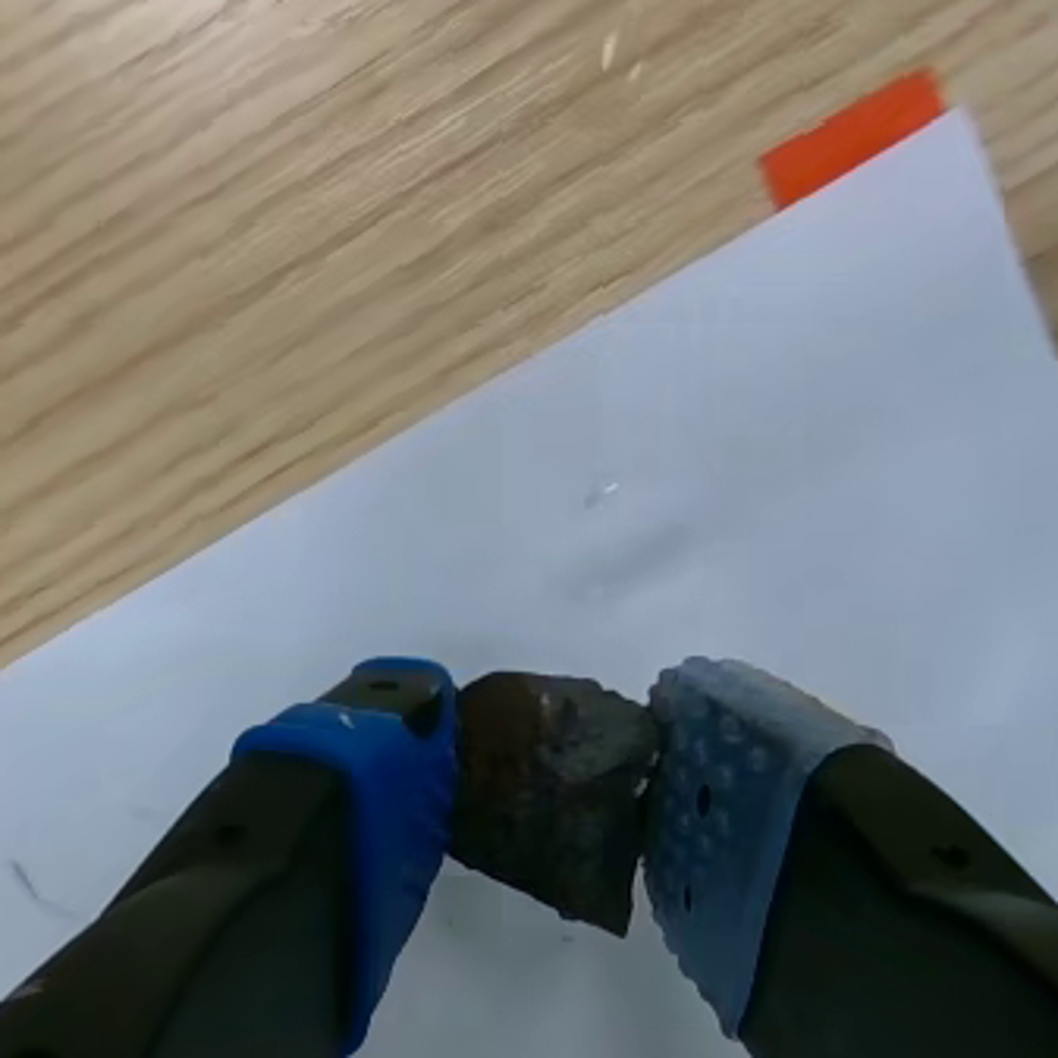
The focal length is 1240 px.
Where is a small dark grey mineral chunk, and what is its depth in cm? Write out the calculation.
Position in the image: (544, 811)
Opposite edges: (456, 786), (646, 813)
Size in pixels = sqrt((646 - 456)**2 + (813 - 786)**2) = 192 px
Physical size ~ 2.2 cm
Distance = focal length * physical size / size in pixels = 1240 * 2.2 / 192 = 14.2 cm
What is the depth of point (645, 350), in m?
0.121
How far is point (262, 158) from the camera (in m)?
0.114
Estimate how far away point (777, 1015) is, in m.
0.125
